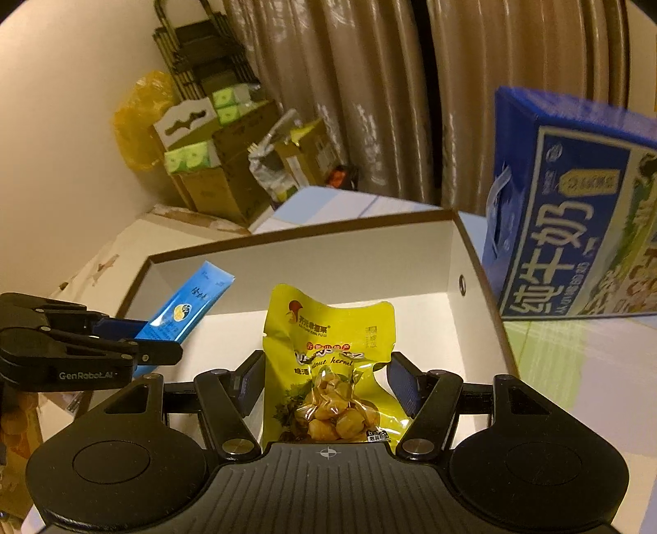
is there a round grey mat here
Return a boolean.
false
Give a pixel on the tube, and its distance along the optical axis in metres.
<187, 308>, 0.23 m
